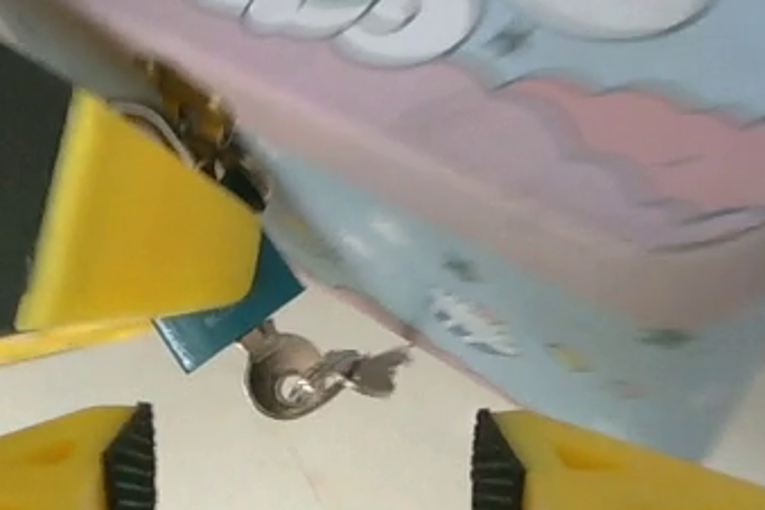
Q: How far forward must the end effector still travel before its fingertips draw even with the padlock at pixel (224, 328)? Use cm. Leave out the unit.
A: 4.8
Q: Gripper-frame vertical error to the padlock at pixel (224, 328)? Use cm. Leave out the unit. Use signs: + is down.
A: 2.3
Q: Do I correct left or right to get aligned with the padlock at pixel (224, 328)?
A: left
